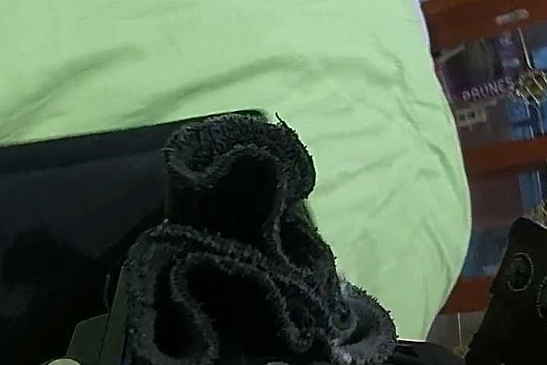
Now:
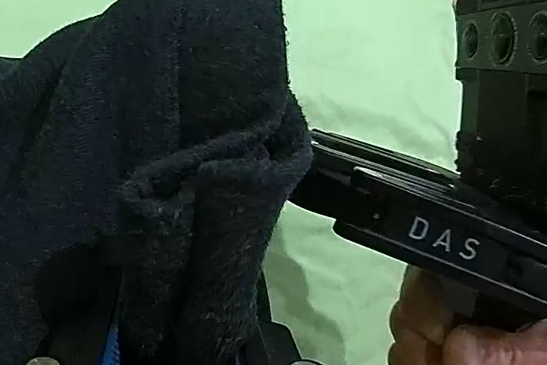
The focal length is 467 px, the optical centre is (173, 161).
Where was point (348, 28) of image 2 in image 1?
out of view
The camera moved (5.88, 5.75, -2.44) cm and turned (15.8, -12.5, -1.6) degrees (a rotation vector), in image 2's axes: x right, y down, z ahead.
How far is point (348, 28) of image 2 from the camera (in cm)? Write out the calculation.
Match in image 1: out of view, so can't triangulate
Estimated depth ~ 42.5 cm
